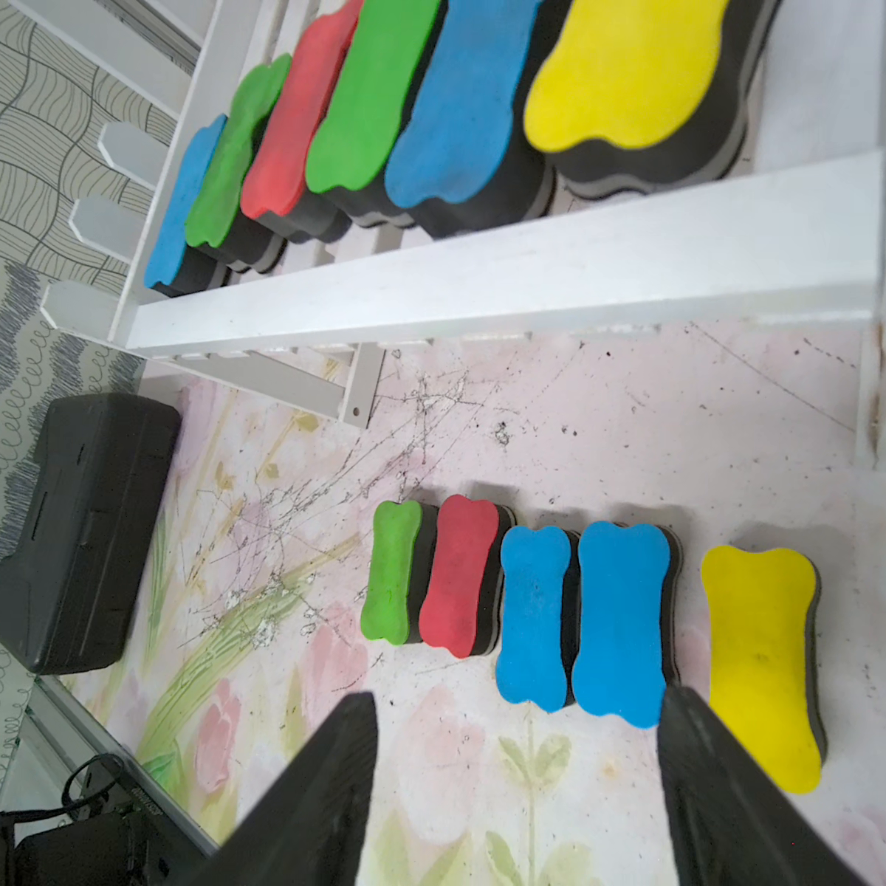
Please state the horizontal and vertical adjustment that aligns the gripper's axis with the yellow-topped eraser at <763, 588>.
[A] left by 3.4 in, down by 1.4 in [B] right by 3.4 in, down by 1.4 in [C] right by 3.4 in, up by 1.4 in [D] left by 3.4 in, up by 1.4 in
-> [B] right by 3.4 in, down by 1.4 in
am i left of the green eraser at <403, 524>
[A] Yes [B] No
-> [B] No
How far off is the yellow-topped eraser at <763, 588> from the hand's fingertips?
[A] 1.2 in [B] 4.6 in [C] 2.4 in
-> [B] 4.6 in
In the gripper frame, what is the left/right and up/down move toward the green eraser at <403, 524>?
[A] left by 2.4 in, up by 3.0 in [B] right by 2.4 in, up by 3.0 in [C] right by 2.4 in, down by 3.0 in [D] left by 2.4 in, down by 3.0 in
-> [D] left by 2.4 in, down by 3.0 in
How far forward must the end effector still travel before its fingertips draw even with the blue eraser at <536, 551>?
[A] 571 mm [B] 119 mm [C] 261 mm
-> [B] 119 mm
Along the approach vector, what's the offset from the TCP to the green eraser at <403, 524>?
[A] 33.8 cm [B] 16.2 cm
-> [B] 16.2 cm
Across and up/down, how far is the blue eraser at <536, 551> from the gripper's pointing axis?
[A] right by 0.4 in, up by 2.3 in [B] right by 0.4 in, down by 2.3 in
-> [B] right by 0.4 in, down by 2.3 in
